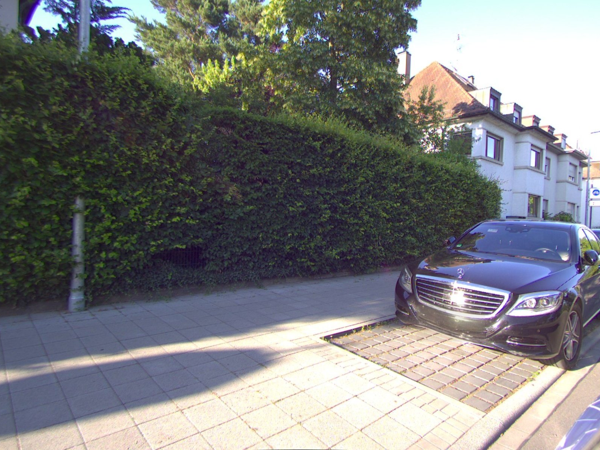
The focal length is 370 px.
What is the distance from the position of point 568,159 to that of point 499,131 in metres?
12.1

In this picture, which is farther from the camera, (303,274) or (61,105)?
(303,274)

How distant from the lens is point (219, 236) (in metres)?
6.08

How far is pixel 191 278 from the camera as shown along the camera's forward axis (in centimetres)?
587

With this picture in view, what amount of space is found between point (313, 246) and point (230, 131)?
2605mm

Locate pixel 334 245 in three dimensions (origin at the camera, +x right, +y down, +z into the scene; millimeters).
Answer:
(715, 399, 7644)

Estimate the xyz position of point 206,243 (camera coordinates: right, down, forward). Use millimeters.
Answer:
(-1507, 281, 5981)

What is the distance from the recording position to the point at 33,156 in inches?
167

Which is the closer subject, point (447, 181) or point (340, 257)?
point (340, 257)

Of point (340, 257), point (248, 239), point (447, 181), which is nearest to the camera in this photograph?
point (248, 239)

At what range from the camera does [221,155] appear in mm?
7248

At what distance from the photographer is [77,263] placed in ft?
15.3

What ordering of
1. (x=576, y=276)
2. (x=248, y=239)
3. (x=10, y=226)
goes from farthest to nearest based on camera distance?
(x=248, y=239) > (x=10, y=226) > (x=576, y=276)

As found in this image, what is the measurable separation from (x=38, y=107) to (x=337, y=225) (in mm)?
5215

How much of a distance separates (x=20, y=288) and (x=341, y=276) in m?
5.48

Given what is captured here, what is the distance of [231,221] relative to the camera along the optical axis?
20.1 ft

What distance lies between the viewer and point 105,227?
189 inches

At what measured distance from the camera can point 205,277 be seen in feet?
19.6

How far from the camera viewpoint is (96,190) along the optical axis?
4800 millimetres

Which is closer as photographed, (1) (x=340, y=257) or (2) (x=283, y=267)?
(2) (x=283, y=267)

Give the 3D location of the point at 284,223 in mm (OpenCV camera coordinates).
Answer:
(-290, -21, 6726)

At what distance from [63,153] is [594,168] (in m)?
53.0

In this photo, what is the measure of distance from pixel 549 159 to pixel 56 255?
3197 cm
